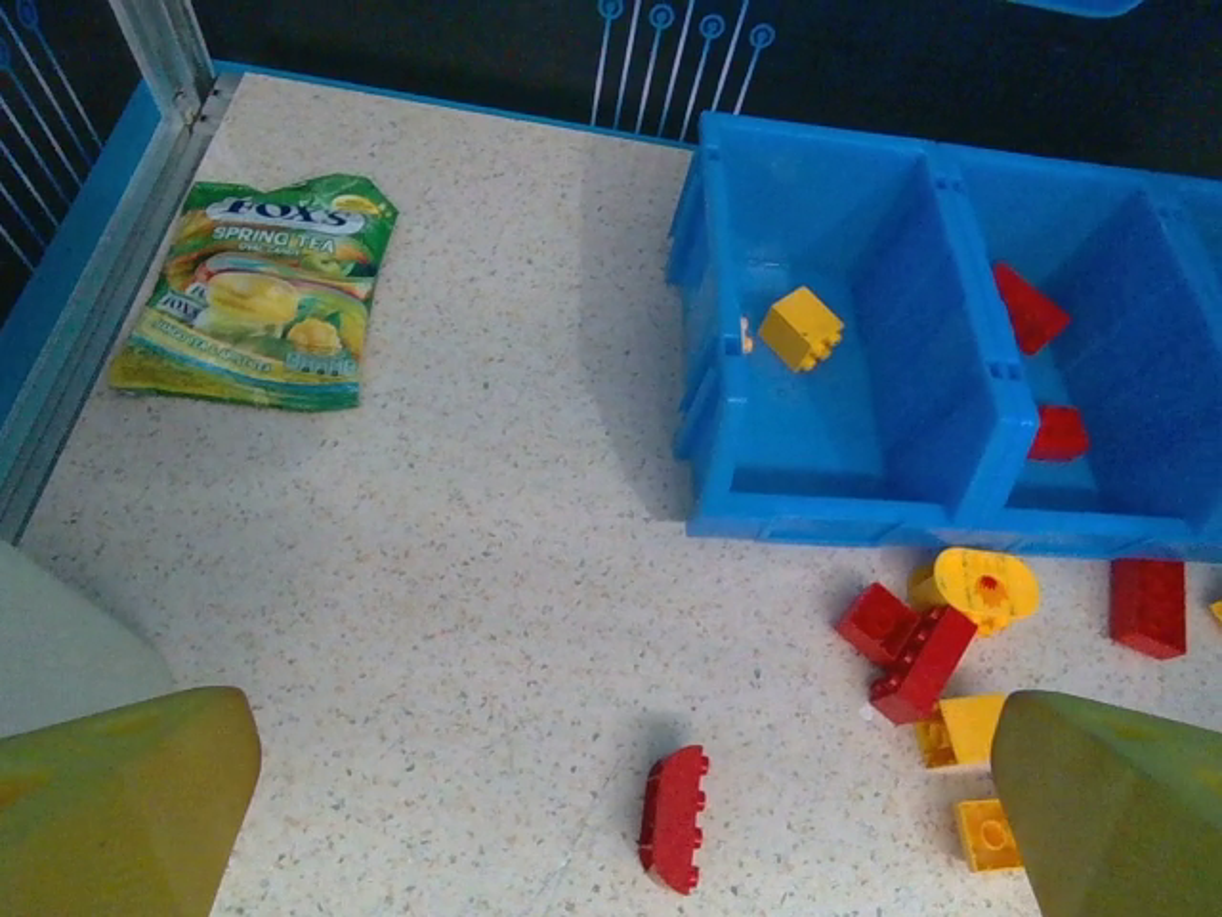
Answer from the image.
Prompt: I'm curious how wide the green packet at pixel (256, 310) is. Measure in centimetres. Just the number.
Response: 12.0

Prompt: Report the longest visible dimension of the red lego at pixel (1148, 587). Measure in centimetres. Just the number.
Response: 5.6

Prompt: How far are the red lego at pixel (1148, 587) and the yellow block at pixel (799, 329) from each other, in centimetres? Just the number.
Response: 26.0

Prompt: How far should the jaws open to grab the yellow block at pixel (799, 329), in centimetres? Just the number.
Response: 4.8

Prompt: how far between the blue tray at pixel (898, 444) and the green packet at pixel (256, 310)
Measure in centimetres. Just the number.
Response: 39.3

